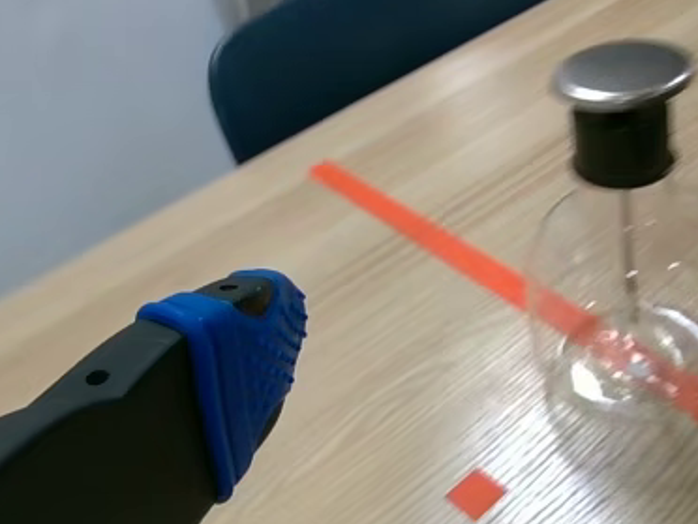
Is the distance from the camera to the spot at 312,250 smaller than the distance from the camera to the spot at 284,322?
No

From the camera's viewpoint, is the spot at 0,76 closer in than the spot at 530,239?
No

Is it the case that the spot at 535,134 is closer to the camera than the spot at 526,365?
No

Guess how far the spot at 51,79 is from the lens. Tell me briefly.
Roughly 1.40 m.

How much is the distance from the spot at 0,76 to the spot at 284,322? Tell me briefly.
About 1.31 m, straight-line.

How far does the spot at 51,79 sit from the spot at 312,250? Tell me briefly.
They're about 1.09 m apart.

